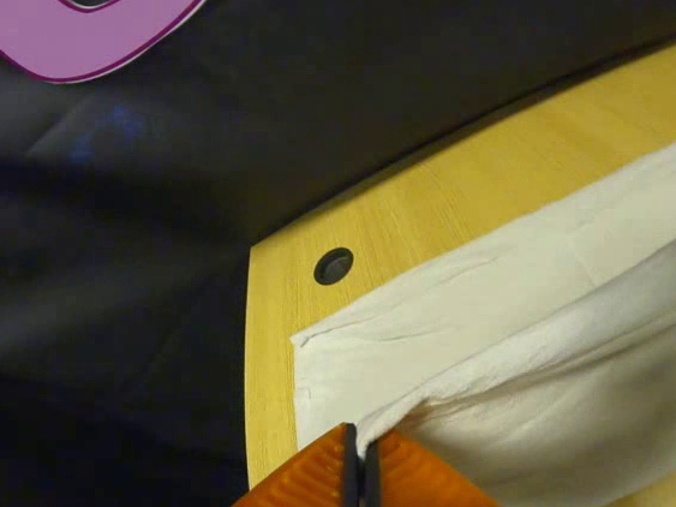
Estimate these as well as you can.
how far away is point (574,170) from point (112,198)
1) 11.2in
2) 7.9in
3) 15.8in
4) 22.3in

4

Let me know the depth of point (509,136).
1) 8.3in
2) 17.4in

2

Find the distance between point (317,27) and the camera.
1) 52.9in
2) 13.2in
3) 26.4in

2

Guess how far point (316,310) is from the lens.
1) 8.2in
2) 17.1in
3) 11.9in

2

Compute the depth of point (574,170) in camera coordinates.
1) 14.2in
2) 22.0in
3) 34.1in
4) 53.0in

1

